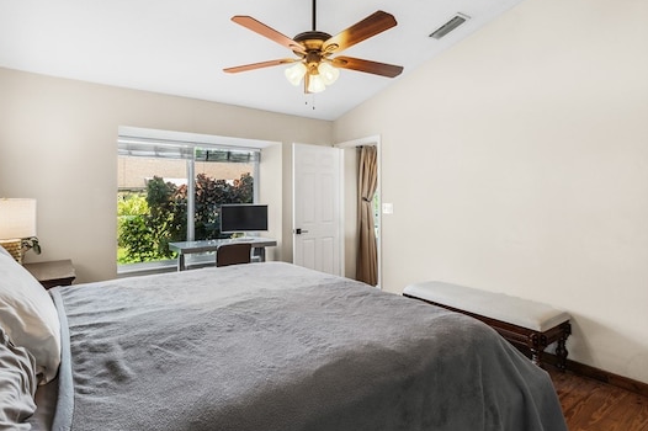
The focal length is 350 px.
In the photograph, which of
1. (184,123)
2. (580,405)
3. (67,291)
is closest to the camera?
(67,291)

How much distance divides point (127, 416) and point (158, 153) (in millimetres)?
4046

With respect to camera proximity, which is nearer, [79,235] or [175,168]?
[79,235]

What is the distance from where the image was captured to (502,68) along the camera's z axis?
3383mm

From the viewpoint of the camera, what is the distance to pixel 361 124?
4817 millimetres

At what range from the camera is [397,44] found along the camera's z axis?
3.52 meters

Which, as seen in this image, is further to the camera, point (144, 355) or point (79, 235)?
point (79, 235)

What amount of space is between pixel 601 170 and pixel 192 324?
10.2 feet

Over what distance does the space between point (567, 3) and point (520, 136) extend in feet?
3.57

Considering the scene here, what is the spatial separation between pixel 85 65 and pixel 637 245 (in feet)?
15.5

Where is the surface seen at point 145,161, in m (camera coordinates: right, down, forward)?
(-2.25, -0.68, 4.33)

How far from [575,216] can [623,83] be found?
103 centimetres

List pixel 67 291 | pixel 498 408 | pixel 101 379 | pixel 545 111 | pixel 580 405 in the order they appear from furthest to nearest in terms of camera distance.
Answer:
pixel 545 111 > pixel 580 405 > pixel 67 291 > pixel 498 408 > pixel 101 379

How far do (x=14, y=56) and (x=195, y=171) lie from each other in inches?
87.2

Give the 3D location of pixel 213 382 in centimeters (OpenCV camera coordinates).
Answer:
(-34, 51, 108)

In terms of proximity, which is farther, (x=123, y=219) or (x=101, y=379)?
(x=123, y=219)

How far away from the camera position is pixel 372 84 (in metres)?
4.28

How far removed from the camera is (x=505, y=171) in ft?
11.1

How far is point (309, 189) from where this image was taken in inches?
191

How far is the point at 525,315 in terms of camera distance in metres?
2.78

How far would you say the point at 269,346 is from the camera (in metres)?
1.34

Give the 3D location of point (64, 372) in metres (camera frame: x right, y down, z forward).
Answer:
(-0.79, 0.48, 1.05)

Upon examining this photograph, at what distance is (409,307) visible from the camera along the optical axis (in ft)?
6.05
